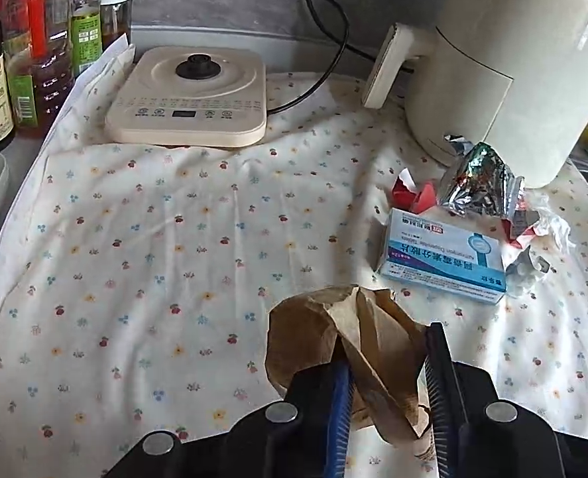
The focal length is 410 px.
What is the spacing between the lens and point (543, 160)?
40.5cm

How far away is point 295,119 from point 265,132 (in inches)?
2.06

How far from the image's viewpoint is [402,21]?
0.526 metres

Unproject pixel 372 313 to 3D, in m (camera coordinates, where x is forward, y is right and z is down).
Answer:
(0.114, 0.022, 0.021)

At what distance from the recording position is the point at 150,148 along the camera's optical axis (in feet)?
1.205

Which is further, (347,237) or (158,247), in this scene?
(347,237)

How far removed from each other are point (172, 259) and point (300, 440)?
24.6cm

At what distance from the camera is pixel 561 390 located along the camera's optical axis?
9.95 inches

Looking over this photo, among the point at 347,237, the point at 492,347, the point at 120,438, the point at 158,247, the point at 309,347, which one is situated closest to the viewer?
the point at 309,347

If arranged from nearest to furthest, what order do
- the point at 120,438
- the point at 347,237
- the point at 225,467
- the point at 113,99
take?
the point at 225,467 → the point at 120,438 → the point at 347,237 → the point at 113,99

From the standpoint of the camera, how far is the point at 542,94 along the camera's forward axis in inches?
13.48

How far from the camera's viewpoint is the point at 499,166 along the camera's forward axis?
36.1 centimetres

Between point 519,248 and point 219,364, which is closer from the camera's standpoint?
point 219,364

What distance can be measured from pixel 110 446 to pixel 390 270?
0.774 ft

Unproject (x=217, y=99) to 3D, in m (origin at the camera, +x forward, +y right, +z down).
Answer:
(0.424, -0.089, -0.150)

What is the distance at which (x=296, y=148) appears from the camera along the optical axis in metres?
0.419

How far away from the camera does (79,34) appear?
0.386 metres

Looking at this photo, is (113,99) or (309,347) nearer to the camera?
(309,347)

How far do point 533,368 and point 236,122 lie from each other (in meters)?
0.350

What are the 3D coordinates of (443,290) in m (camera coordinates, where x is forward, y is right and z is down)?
(0.316, 0.121, 0.042)

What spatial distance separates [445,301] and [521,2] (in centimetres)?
29.0

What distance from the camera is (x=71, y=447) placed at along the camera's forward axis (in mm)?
192

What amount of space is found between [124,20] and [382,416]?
544 mm
